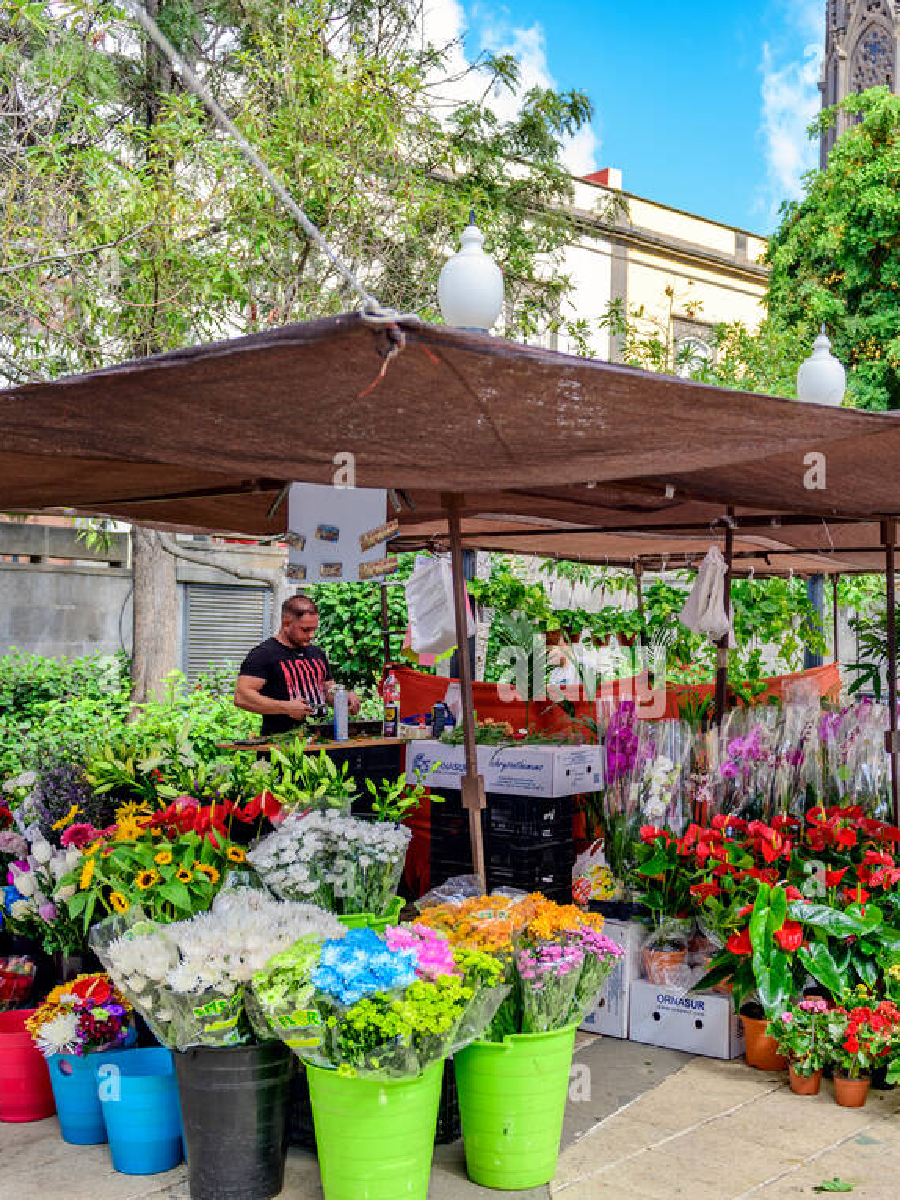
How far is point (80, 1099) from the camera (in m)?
4.24
